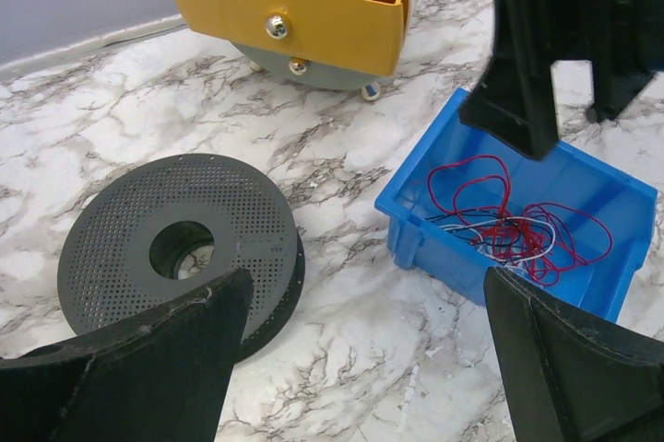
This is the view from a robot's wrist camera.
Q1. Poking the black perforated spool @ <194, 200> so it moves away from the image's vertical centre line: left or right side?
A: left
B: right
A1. B

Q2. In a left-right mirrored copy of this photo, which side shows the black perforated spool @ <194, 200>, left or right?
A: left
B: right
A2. B

